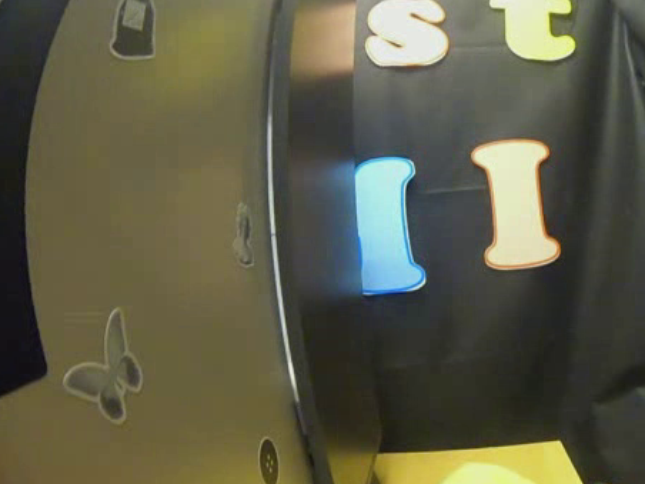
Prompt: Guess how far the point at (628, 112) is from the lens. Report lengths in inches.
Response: About 28.8 in.

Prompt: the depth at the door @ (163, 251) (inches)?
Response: About 8.7 in from the camera.

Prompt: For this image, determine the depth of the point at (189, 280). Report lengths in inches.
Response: Somewhere near 9.6 in.

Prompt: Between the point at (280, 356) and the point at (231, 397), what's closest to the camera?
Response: Should be the point at (231, 397).

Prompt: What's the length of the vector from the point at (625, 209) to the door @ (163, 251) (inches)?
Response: approx 32.3 in

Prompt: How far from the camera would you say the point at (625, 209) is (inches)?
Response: 28.4 in or so.

